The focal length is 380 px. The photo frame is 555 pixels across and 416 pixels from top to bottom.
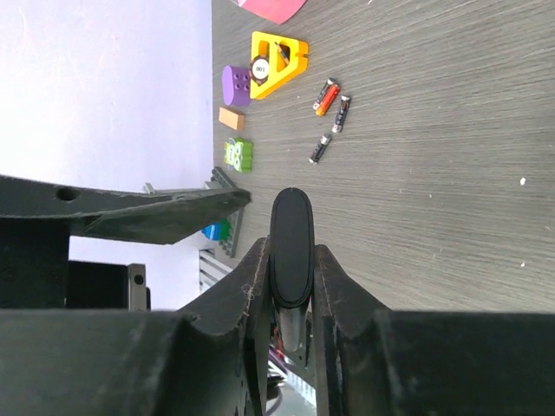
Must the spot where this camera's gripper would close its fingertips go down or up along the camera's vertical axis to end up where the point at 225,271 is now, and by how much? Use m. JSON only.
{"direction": "down", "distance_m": 0.107}

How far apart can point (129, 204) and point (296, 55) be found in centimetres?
36.5

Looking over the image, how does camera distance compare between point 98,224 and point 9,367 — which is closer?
point 9,367

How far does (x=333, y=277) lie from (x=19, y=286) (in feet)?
0.475

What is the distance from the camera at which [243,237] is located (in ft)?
2.173

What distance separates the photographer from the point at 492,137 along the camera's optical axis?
0.924ft

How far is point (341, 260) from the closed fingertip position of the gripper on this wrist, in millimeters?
307

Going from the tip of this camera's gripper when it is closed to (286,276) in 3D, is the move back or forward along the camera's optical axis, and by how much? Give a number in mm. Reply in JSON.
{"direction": "back", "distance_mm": 36}

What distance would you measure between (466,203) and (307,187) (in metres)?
0.224

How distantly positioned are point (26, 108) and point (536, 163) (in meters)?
0.727

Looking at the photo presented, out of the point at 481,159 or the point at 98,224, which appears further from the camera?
the point at 481,159

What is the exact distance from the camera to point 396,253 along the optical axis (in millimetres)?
371

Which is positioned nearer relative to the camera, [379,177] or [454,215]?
[454,215]

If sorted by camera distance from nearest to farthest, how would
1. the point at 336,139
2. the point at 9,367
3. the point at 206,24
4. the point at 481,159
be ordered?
the point at 9,367, the point at 481,159, the point at 336,139, the point at 206,24

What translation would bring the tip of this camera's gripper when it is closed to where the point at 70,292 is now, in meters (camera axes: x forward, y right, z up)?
(0.051, -0.114, -0.027)

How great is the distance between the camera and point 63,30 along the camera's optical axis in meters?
0.658

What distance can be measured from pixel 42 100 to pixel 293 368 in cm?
60.1

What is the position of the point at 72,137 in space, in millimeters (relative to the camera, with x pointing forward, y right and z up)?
(684, -363, 125)

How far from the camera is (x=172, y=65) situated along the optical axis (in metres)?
0.760

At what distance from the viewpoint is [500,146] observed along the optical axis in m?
0.277

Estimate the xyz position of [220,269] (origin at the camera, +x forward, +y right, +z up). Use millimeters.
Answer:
(753, -112, -123)

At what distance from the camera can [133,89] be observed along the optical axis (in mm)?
728

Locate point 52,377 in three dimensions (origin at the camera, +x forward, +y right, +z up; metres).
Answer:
(0.032, -0.019, -0.014)

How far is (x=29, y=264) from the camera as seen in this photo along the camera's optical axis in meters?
0.175

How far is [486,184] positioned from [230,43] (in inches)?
20.63

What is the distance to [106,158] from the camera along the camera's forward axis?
2.355ft

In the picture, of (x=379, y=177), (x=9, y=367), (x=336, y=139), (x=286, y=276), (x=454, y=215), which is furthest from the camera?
(x=336, y=139)
